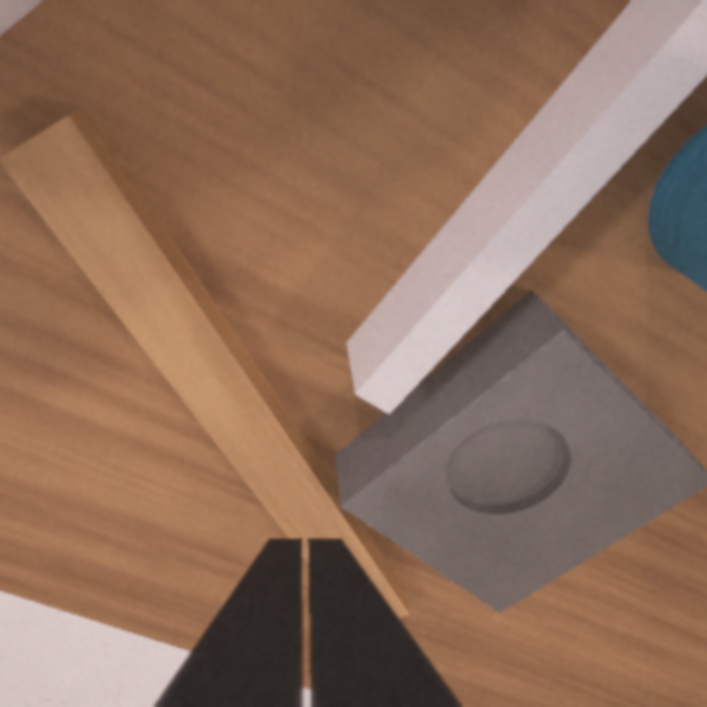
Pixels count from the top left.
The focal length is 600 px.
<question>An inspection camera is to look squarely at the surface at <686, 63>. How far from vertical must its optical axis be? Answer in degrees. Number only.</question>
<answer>0</answer>
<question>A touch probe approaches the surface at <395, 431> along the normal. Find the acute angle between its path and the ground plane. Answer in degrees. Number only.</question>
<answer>0</answer>
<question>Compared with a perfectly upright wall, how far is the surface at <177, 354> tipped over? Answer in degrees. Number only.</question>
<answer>90</answer>
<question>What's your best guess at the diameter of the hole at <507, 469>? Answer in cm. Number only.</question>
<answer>3</answer>
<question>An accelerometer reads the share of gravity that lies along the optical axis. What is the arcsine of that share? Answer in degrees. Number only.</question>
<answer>59</answer>
